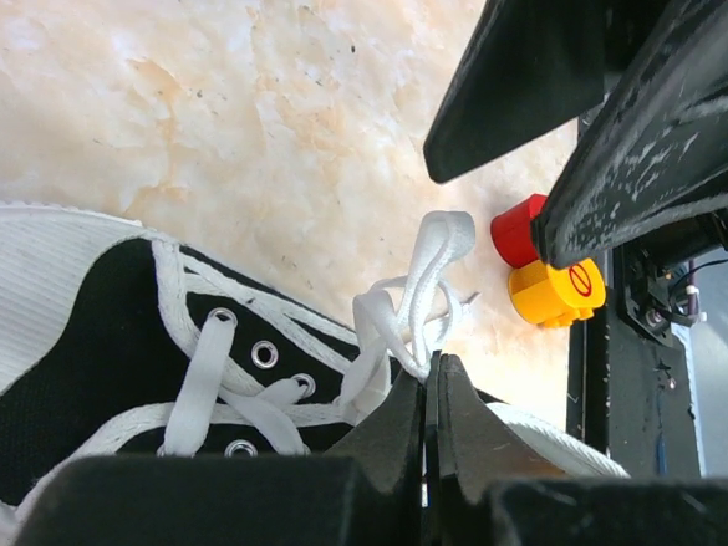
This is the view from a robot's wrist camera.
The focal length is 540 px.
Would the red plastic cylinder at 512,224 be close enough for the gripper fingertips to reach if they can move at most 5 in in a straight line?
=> No
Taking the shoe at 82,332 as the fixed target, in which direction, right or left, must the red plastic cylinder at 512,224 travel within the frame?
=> Left
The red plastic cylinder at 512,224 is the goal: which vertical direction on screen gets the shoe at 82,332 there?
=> Up
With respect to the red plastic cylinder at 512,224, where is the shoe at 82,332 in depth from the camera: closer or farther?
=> Closer
